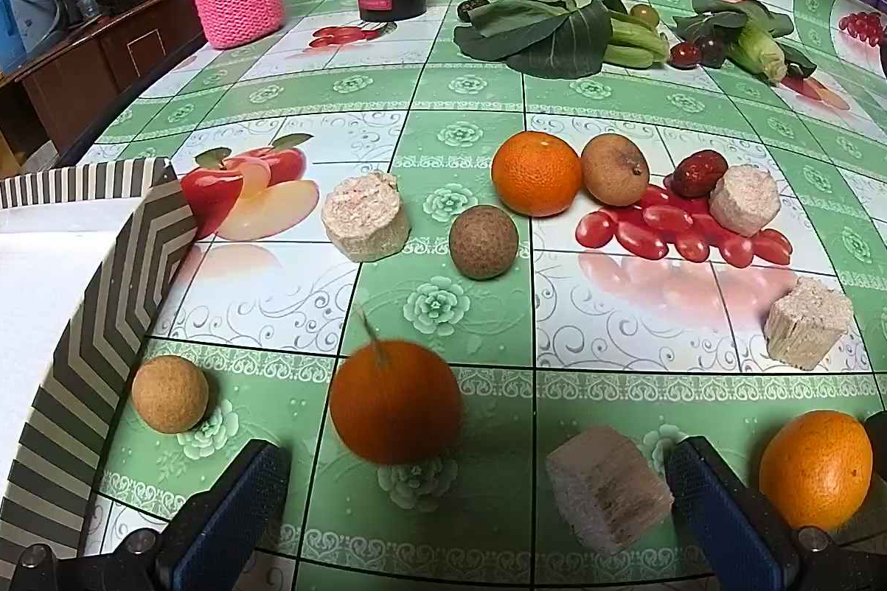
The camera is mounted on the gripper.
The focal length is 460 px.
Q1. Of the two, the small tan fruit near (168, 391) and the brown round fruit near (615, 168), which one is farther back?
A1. Probably the brown round fruit.

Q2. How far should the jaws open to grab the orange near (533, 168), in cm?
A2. 3.1 centimetres, roughly.

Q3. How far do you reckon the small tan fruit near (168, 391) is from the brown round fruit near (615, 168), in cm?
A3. 15.9 centimetres

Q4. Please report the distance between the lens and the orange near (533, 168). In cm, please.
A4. Its depth is about 14.7 centimetres.

